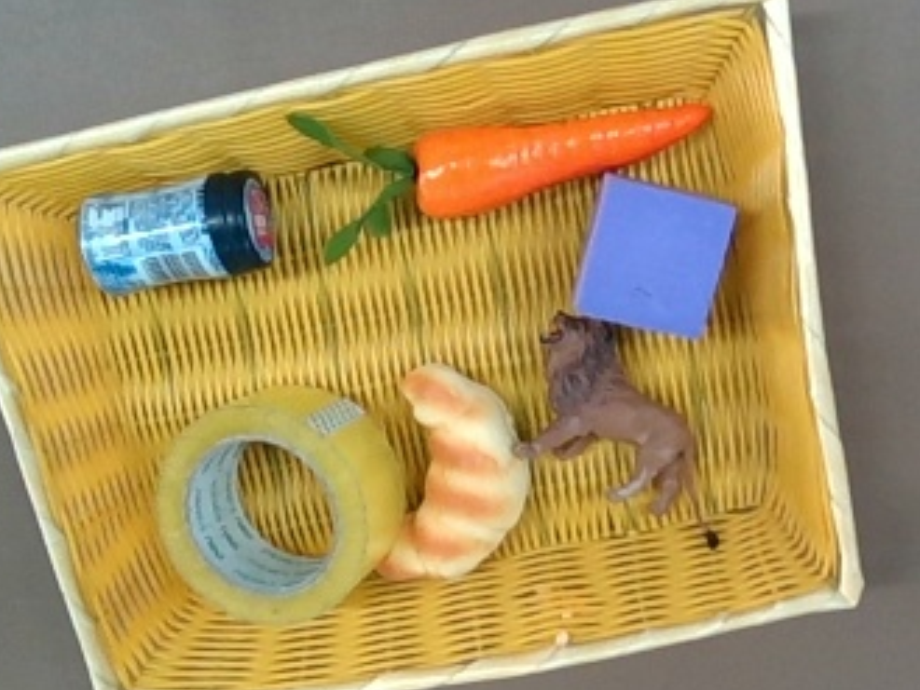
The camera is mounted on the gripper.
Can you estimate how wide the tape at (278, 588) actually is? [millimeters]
approximately 118 mm
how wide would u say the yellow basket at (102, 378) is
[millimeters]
approximately 379 mm
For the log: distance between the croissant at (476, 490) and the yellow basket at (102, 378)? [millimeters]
approximately 204 mm
